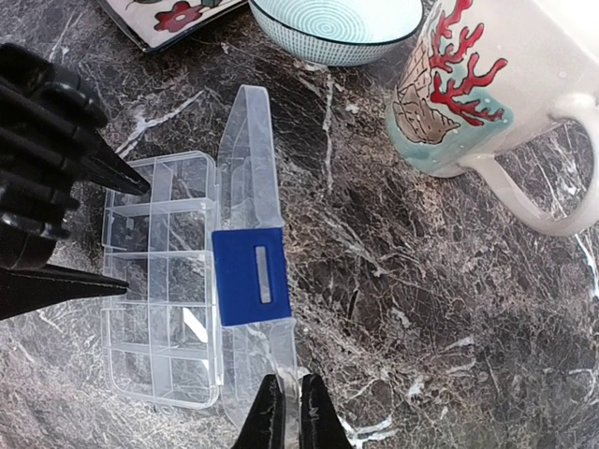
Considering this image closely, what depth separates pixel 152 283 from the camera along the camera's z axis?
0.538 ft

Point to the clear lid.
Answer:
[248, 159]

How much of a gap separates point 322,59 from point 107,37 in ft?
0.58

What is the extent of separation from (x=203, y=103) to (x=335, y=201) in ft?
0.34

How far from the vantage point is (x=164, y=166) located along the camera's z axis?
17.8cm

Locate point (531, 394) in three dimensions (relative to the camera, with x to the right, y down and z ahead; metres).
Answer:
(0.183, 0.128, 0.172)

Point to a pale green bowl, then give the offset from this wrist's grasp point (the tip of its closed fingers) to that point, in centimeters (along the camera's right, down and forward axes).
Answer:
(337, 28), offset (3.3, -19.3, 10.6)

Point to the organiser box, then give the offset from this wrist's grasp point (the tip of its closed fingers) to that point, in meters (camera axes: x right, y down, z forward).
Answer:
(159, 318), offset (-0.072, -0.001, 0.067)

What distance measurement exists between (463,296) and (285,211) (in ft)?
0.41

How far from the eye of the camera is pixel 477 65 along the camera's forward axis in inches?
3.93

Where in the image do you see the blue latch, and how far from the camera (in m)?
[251,276], 0.081 m

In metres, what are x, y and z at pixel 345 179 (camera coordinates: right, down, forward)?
(0.033, -0.028, 0.190)

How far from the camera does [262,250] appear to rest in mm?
84

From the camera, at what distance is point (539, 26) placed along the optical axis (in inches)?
2.62

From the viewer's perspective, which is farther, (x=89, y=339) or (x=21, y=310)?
(x=89, y=339)

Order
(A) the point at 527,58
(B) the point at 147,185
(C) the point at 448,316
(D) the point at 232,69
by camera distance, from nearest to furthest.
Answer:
(A) the point at 527,58 < (B) the point at 147,185 < (C) the point at 448,316 < (D) the point at 232,69

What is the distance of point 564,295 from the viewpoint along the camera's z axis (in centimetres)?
19.0

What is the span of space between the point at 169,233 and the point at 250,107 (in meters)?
0.10

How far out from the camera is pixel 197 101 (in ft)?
0.63

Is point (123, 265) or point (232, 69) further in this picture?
point (232, 69)

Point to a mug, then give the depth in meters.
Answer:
(487,84), 0.102 meters

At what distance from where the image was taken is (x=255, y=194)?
90mm
